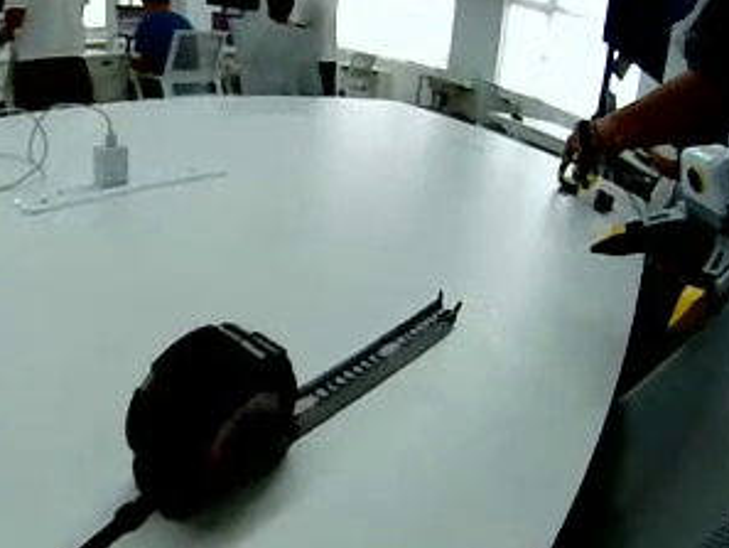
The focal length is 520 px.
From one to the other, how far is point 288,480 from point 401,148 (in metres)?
1.002

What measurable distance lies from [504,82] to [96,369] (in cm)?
584.1

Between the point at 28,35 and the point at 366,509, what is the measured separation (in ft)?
10.843

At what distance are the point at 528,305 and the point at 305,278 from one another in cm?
25.5

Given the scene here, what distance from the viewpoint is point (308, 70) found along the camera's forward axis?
1.970 meters

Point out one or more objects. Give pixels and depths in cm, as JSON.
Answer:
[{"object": "case", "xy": [212, 418], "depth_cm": 20.5}]

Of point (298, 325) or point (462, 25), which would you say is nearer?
point (298, 325)

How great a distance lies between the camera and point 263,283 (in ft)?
1.522

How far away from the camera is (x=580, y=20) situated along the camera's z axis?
4792 millimetres

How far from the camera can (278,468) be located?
0.916 feet

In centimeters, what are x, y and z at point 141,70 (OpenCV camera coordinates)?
(-144.1, -145.9, 321.3)

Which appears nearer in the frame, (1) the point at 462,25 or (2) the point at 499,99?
(2) the point at 499,99

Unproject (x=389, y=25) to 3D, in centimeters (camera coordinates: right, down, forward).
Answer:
(50.3, -297.7, 593.5)

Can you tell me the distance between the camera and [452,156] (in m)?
1.270

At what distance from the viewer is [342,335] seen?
417mm

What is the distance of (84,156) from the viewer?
0.718m

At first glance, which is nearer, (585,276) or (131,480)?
(131,480)

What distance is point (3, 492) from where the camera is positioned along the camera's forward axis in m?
0.201
